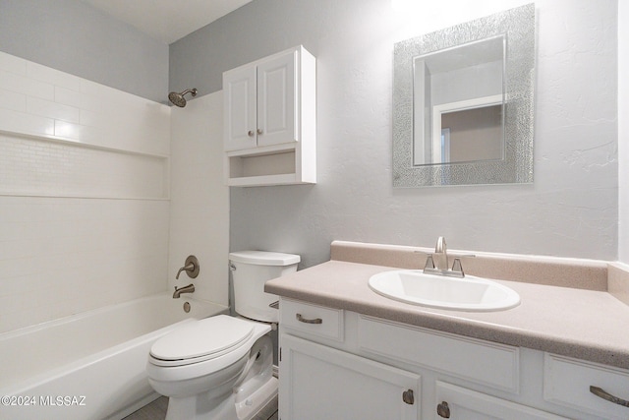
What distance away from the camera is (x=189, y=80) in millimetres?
2227

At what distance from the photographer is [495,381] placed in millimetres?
673

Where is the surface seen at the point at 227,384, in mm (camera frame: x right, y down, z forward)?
(-419, 838, 1307)

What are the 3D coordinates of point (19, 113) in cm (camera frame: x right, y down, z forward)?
(-169, -55, 155)

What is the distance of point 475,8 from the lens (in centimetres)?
116

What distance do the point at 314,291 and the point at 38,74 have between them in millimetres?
2102

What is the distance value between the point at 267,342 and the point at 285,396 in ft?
2.12

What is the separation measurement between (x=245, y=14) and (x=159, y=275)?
6.97 ft

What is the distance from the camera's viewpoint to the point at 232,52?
6.47ft

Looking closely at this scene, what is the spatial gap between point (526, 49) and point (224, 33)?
1.90 meters

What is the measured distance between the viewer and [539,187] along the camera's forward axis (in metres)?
1.05

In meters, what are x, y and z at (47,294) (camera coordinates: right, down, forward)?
(-1.66, 0.53, 1.69)

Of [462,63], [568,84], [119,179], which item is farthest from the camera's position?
[119,179]

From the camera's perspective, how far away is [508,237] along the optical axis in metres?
1.10

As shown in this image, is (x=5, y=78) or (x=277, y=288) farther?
(x=5, y=78)

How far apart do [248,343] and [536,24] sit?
1.82 meters

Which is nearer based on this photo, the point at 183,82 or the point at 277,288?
the point at 277,288

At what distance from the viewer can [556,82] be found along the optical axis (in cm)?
102

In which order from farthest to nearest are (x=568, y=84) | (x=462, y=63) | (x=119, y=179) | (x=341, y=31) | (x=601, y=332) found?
(x=119, y=179) → (x=341, y=31) → (x=462, y=63) → (x=568, y=84) → (x=601, y=332)

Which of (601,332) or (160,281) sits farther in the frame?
(160,281)

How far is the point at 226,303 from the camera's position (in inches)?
77.5

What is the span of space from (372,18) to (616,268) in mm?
1445

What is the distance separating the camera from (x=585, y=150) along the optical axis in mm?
979
